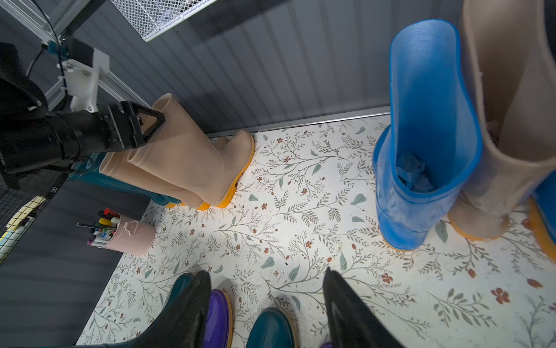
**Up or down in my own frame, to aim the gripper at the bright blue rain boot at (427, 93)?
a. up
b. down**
a.

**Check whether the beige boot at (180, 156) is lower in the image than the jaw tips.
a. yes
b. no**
b.

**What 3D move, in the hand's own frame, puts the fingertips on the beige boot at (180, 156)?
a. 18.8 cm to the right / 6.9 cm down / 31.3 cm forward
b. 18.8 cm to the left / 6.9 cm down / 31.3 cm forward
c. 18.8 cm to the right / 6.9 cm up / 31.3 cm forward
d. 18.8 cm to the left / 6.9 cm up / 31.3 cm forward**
b.

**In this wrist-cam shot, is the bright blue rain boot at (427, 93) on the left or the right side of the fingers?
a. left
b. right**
b.

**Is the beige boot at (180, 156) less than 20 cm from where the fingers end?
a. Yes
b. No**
b.

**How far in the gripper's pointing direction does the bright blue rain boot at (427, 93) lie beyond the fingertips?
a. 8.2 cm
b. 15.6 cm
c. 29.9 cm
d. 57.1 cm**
b.

